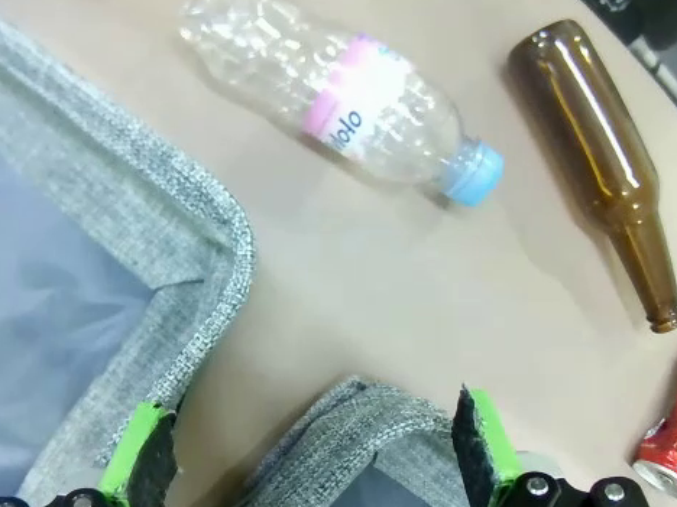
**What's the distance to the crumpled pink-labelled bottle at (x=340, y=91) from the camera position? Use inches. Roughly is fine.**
approx. 10 inches

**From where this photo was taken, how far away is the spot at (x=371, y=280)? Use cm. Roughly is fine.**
approx. 27 centimetres

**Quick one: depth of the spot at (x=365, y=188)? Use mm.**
approx. 274 millimetres

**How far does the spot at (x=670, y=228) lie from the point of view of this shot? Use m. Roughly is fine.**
approx. 0.33 metres

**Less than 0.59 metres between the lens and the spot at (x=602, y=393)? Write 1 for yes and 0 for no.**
1

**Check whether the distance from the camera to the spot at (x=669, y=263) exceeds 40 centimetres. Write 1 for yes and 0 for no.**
0

